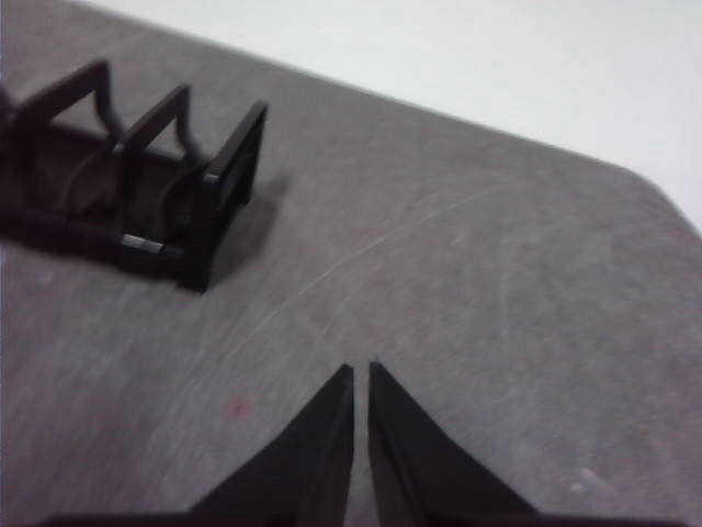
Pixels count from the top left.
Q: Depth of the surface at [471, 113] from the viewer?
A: Roughly 69 cm.
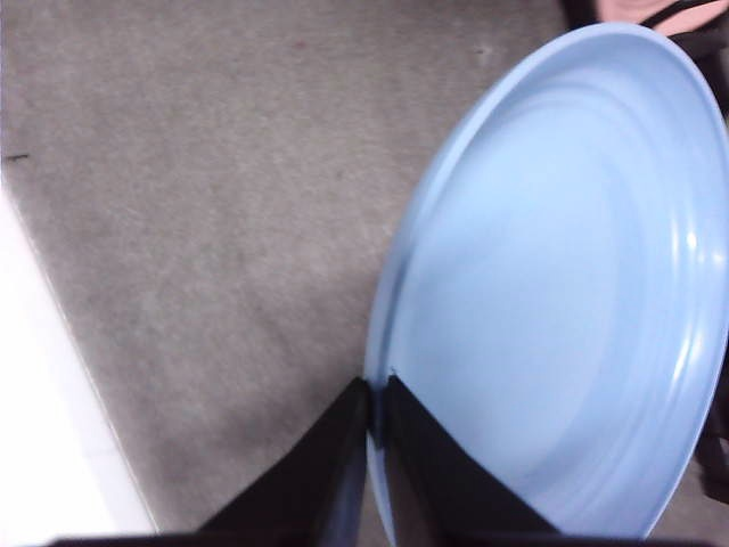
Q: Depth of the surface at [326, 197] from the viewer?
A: Roughly 27 cm.
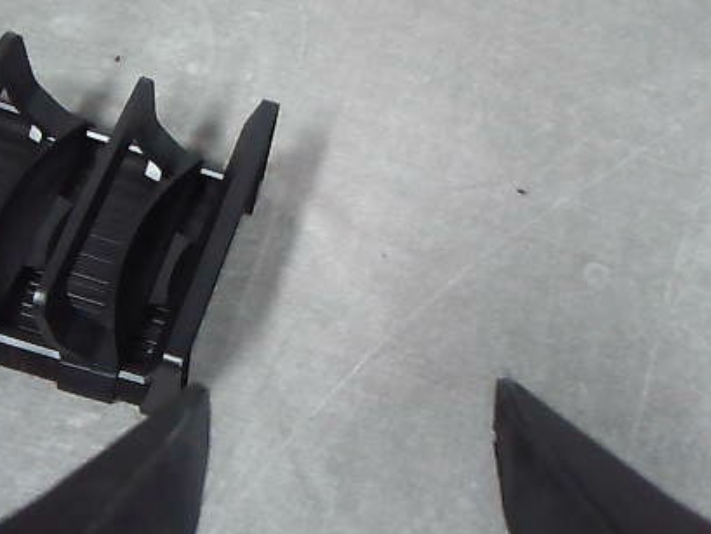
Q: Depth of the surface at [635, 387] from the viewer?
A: Roughly 39 cm.
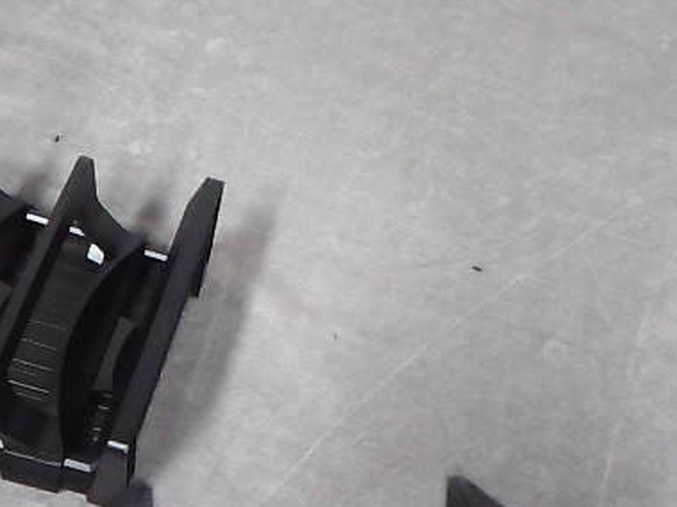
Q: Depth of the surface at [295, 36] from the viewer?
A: Roughly 48 cm.
